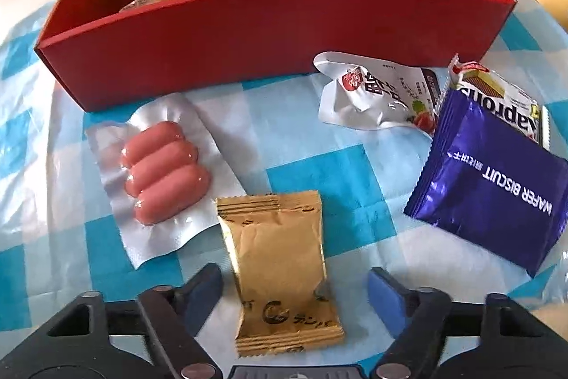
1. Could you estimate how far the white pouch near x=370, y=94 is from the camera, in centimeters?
17 centimeters
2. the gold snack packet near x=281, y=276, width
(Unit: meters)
0.04 meters
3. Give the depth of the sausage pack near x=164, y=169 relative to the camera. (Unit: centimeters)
16 centimeters
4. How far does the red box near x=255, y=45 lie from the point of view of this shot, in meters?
0.17 meters
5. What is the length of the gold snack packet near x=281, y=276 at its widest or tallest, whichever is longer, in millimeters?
75 millimeters
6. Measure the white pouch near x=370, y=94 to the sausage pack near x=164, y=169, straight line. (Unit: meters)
0.12 meters
